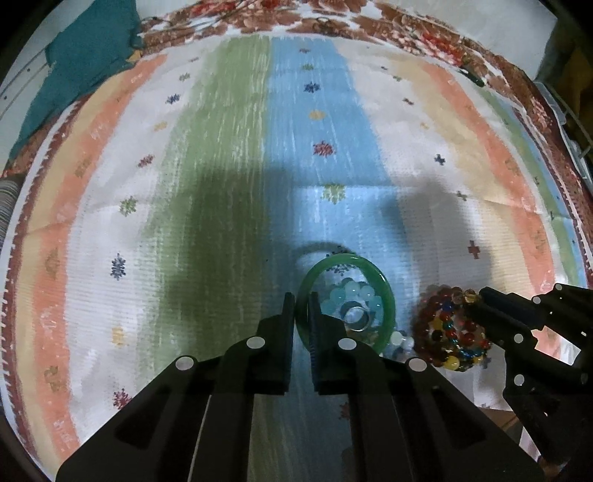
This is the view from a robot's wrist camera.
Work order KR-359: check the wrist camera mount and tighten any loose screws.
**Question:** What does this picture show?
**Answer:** Black robot gripper parts reach over a striped, patterned cloth on which a green ring and several beaded pieces of jewellery are lying.

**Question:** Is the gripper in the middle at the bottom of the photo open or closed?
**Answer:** It's nearly closed, with a narrow gap.

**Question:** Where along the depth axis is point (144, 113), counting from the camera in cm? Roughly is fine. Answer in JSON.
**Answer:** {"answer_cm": 22}

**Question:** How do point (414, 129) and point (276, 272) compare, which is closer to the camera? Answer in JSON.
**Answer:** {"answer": "point (276, 272)"}

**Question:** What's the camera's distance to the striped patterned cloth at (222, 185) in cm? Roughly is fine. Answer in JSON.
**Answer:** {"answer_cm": 19}

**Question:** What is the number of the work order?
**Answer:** The work order number is KR-359.

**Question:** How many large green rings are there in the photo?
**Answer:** Just one.

